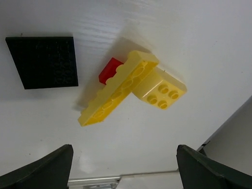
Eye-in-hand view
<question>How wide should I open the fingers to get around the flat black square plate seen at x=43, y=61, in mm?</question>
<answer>47 millimetres</answer>
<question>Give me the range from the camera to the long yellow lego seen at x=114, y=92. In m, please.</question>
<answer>0.172 metres</answer>
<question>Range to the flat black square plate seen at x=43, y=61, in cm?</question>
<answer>15.6 centimetres</answer>
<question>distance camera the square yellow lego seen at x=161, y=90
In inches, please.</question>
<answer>7.3 inches</answer>
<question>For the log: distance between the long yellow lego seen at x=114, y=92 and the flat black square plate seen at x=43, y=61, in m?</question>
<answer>0.064 metres</answer>
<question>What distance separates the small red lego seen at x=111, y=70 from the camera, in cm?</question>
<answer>17.1 centimetres</answer>
